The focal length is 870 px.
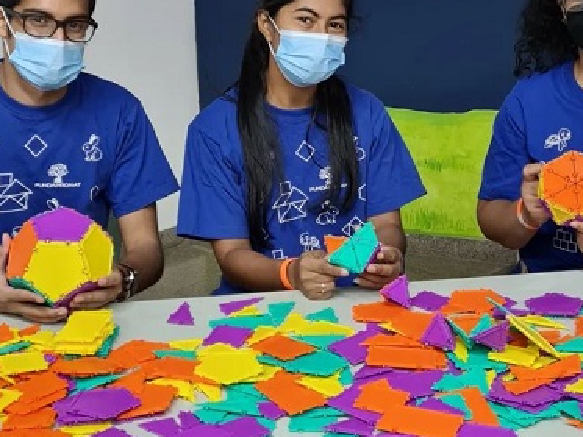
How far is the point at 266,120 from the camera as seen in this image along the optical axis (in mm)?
1979

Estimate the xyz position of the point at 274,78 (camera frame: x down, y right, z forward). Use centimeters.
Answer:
(-33, -4, 203)

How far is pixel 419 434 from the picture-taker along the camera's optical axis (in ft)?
3.75

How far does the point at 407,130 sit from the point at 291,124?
1797 millimetres

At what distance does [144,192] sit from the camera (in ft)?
6.84

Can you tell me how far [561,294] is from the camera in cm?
163

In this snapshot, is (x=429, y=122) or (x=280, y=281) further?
(x=429, y=122)

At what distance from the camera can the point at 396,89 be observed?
3736 mm

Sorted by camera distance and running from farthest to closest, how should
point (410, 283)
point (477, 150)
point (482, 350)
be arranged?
point (477, 150)
point (410, 283)
point (482, 350)

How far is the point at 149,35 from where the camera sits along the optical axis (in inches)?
159

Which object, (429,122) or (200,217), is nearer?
(200,217)

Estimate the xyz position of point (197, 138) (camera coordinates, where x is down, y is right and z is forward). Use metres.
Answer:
(-0.18, -0.21, 2.01)

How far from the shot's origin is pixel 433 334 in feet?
4.70

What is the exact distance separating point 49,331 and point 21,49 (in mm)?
661

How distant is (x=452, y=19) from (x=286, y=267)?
209cm

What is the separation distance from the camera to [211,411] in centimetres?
124

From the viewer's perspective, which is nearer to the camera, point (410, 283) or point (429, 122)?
point (410, 283)

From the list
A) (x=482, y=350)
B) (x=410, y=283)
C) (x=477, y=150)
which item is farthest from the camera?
(x=477, y=150)

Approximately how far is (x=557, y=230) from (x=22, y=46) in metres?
1.26

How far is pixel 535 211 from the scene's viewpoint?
5.71ft

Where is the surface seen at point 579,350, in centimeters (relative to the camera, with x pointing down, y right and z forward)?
(21, 46, 138)

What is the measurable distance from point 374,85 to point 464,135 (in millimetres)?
490

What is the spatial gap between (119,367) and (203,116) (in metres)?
0.80
